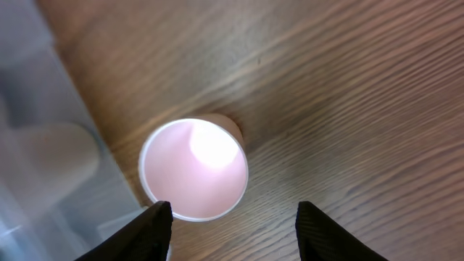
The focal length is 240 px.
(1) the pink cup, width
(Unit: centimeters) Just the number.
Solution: 7.8
